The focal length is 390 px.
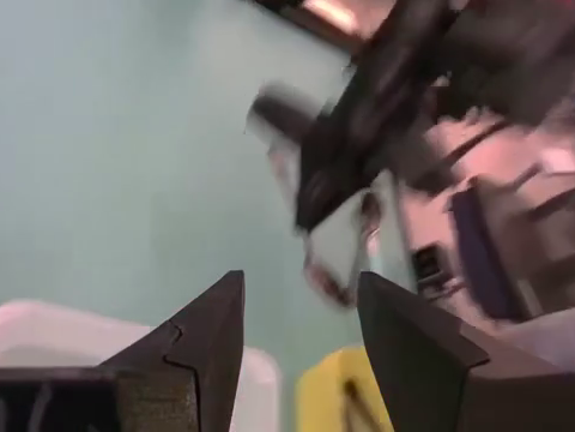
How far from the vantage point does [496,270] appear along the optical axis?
4.318 feet

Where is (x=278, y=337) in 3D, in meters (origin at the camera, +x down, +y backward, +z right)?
(0.117, -0.371, -0.009)

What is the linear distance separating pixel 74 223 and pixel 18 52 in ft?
0.601

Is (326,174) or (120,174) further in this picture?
(120,174)

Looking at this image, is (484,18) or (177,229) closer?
(484,18)

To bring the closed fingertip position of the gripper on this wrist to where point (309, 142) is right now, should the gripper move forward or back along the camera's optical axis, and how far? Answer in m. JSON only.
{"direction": "forward", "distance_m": 0.143}

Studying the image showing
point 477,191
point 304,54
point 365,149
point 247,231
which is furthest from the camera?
point 477,191

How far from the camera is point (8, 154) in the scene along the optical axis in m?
0.304

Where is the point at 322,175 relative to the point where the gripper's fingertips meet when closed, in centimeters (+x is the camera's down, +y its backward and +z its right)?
(-5.1, -19.5, 2.2)

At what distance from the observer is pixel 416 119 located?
287 mm

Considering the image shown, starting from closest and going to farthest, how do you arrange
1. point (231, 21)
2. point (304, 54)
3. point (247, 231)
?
point (247, 231), point (231, 21), point (304, 54)

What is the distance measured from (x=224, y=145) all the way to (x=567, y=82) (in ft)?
1.041

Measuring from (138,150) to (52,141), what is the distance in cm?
7.6

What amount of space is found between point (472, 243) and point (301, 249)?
1.163 meters

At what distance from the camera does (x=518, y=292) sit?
4.153ft

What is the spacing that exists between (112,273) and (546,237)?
177.1cm

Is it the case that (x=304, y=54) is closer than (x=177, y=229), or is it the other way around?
(x=177, y=229)

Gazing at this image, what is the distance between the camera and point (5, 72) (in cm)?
33.4

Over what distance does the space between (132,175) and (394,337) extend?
332 millimetres

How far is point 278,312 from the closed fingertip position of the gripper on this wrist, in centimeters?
28.5

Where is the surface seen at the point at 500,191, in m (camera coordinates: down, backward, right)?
(-0.097, -1.579, 0.842)

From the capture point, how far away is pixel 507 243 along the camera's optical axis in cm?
139.8

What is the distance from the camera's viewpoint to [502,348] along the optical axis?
0.214ft

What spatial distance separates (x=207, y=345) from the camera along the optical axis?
64 mm

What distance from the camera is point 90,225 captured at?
317 millimetres

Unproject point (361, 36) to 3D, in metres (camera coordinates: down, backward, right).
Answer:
(-0.357, -0.782, 0.146)

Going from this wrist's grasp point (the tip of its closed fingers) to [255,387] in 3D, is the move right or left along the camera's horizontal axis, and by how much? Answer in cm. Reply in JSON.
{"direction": "left", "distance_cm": 2.8}
